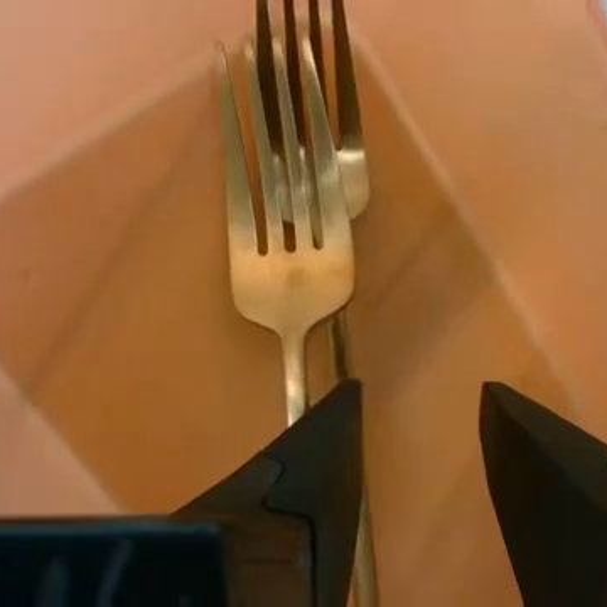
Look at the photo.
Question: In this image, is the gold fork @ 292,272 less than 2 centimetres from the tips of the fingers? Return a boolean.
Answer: False

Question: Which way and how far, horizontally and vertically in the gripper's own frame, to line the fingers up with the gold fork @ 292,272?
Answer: 2.8 centimetres to the left and 2.2 centimetres up

